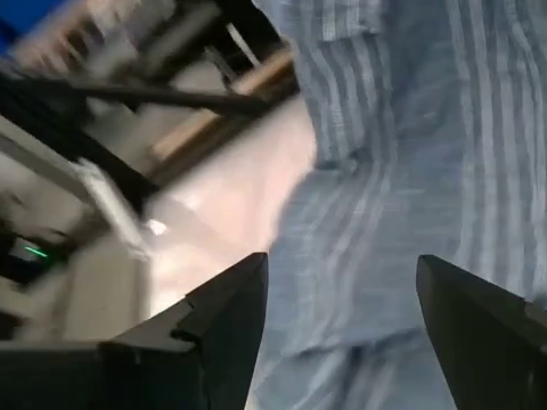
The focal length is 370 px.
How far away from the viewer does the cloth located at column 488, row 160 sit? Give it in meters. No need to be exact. Close to 0.28 m.
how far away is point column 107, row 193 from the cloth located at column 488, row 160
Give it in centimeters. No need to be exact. approx 49 cm
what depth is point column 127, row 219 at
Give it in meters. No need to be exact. 0.55 m or so.
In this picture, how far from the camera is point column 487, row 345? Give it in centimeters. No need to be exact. Point column 487, row 345 sits about 7 cm away.
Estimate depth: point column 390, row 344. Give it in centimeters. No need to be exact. 26 cm.
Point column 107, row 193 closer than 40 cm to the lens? no
